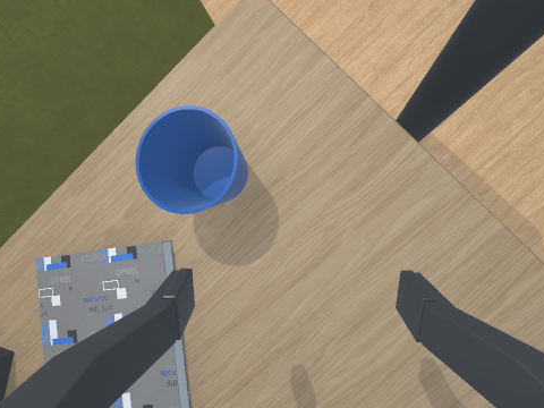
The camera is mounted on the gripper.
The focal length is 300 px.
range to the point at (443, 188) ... 0.28 m
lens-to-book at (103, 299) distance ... 0.32 m
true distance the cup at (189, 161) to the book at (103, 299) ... 0.17 m
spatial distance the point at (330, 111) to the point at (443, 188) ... 0.13 m
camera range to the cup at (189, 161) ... 0.31 m
